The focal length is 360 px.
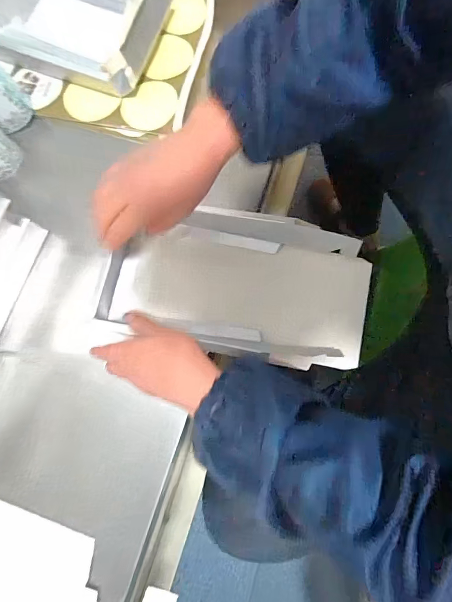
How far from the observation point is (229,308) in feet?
1.476

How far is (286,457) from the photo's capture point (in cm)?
27.8

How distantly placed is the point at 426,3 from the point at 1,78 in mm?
482

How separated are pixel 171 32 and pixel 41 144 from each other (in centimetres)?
25.2

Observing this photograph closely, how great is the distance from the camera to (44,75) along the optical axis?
51.6cm

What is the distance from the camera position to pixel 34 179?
0.550 metres

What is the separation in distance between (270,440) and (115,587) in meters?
0.274

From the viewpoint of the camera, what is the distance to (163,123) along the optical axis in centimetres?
48.0

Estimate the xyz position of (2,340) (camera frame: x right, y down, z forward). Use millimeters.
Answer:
(-272, 45, 480)

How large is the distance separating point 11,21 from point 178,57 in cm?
24.7

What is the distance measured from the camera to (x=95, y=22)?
0.522 meters

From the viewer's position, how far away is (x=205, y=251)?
45.3 centimetres

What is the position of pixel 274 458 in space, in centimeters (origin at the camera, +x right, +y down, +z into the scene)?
(4.0, 11.8, 27.8)

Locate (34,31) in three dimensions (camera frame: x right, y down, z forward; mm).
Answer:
(-273, -392, 516)

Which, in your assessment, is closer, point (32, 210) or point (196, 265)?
point (196, 265)

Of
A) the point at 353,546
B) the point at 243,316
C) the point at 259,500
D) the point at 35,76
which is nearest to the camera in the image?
the point at 353,546

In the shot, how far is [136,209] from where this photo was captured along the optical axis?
1.070 ft

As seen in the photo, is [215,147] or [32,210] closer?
[215,147]

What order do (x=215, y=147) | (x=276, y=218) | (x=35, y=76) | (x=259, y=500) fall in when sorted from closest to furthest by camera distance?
(x=259, y=500) < (x=215, y=147) < (x=276, y=218) < (x=35, y=76)

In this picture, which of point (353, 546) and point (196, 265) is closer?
point (353, 546)

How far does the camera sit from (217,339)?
430 millimetres

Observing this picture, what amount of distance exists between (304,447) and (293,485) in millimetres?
27

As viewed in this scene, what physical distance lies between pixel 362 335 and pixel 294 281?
107 millimetres
